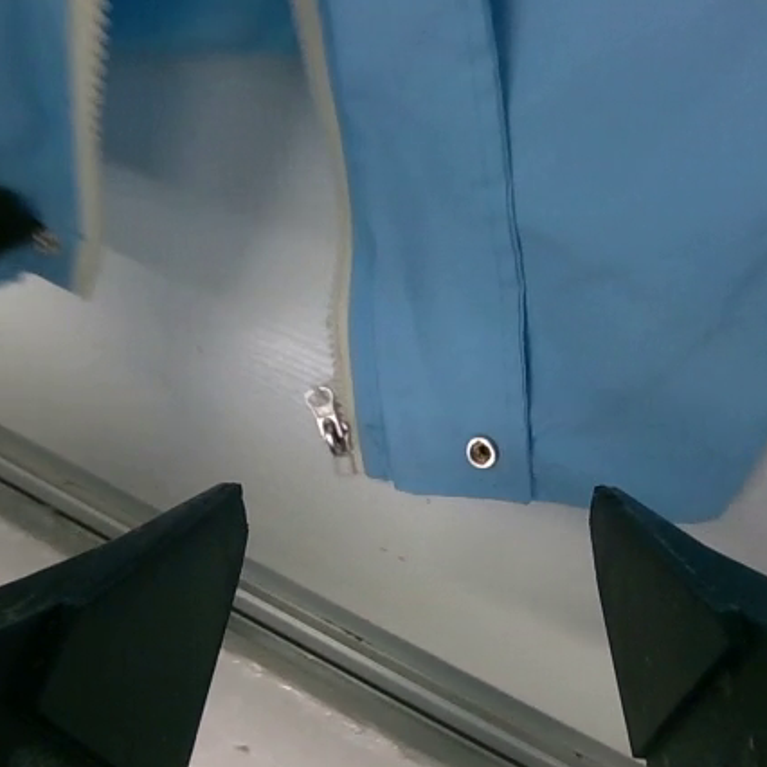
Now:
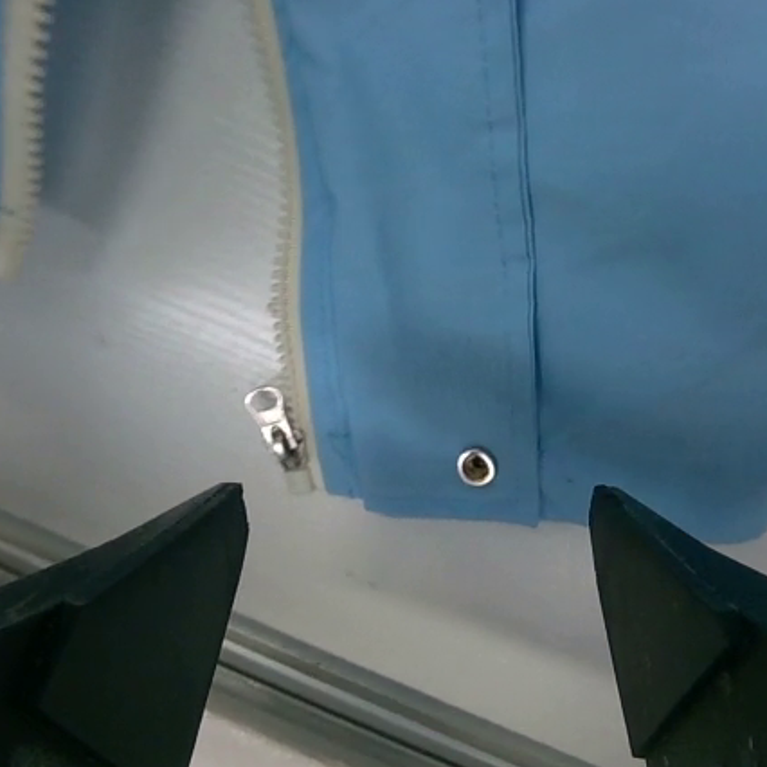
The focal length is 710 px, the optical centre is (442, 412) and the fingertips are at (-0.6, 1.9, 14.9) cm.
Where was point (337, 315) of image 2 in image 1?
[376, 329]
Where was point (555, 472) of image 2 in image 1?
[544, 458]
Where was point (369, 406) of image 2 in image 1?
[399, 402]
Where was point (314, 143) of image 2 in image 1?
[360, 196]
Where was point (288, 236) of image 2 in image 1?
[341, 267]
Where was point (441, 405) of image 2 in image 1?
[452, 401]
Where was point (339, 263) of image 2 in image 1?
[376, 287]
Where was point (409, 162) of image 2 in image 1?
[428, 211]
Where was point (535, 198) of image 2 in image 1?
[522, 237]
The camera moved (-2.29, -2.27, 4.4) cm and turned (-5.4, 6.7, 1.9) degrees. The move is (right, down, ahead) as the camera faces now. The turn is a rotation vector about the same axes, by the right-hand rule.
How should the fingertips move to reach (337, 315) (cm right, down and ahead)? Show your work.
In image 1: (376, 329)
Lens distortion: small
Corrected for the turn = (376, 329) rotated by (5.4, -6.7, -1.9) degrees = (285, 262)
Shift in y = 262 - 315 = -53 px
Pixels from centre = 262 - 412 = -150 px
Depth = (focal length * move down - pixels from centre * move ahead) / shift = (710 * (-2.27) - (-150) * 4.4) / (-53) = (-1611.7 - (-660)) / (-53) = -951.7 / (-53) = 18.0 cm
Right of the camera = (x - centre x) * depth / focal length = (337 - 442) * 18.0 / 710 = -2.7 cm
Down from the camera = (y - centre y) * depth / focal length = (315 - 412) * 18.0 / 710 = -2.5 cm
Offset = (right, down, depth) - fingertips = (-2.7, -2.5, 18.0) - (-0.6, 1.9, 14.9) = (-2.1, -4.4, 3.1) cm
Between the fingers? no
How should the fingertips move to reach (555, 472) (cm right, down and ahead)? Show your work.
In image 1: (544, 458)
Lens distortion: small
Corrected for the turn = (544, 458) rotated by (5.4, -6.7, -1.9) degrees = (460, 389)
Shift in x = 460 - 555 = -95 px
Pixels from centre = 460 - 442 = 18 px
Depth = (focal length * move right - pixels from centre * move ahead) / shift = (710 * (-2.29) - 18 * 4.4) / (-95) = (-1625.9 - 79.2) / (-95) = -1705.1 / (-95) = 17.9 cm
Right of the camera = (x - centre x) * depth / focal length = (555 - 442) * 17.9 / 710 = 2.8 cm
Down from the camera = (y - centre y) * depth / focal length = (472 - 412) * 17.9 / 710 = 1.5 cm
Offset = (right, down, depth) - fingertips = (2.8, 1.5, 17.9) - (-0.6, 1.9, 14.9) = (3.4, -0.4, 3.0) cm
Between the fingers? no
